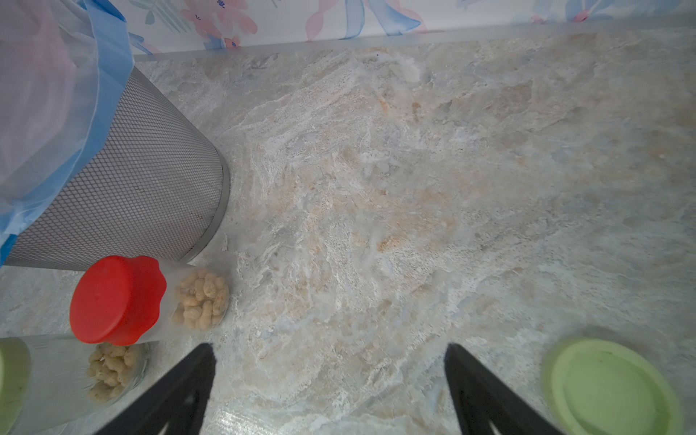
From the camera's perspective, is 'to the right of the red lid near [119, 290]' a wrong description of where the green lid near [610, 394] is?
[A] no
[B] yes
[A] no
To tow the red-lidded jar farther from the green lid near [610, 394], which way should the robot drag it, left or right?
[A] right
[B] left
[B] left
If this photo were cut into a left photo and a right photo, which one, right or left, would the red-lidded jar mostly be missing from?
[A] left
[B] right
[B] right
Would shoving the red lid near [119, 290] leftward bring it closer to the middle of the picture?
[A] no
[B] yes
[A] no
